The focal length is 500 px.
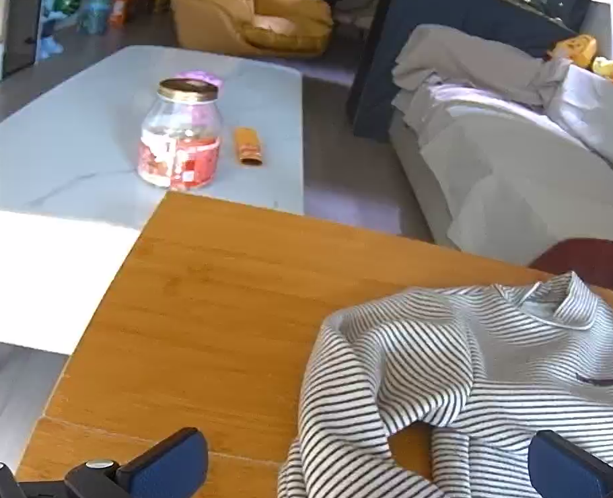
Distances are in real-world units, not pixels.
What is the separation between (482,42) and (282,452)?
7.442 feet

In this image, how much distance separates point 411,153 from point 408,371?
69.96 inches

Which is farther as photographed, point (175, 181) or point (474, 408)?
point (175, 181)

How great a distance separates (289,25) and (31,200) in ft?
6.37

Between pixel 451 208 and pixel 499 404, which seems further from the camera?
pixel 451 208

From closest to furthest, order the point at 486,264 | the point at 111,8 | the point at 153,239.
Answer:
the point at 153,239 → the point at 486,264 → the point at 111,8

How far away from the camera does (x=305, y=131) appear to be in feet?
7.74

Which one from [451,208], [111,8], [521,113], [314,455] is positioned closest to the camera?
[314,455]

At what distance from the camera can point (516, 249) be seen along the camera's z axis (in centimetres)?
96.7

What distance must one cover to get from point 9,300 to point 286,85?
99.1cm

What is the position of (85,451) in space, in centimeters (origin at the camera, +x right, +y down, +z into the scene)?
(-11.2, 9.5, 21.8)

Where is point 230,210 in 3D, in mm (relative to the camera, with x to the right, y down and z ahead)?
(-68, -35, 450)

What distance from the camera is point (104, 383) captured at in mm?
257

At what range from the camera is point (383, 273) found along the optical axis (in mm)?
416

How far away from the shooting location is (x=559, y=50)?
2.13 m

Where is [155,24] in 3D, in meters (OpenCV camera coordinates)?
(-1.399, -2.062, 4.162)

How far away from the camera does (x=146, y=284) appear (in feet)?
1.11

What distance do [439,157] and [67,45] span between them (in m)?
3.01

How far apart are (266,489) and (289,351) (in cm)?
10.3

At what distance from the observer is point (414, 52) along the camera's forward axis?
6.717 feet

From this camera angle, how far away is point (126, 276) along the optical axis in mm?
341

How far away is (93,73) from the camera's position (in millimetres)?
1175

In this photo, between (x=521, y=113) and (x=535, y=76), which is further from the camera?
(x=535, y=76)
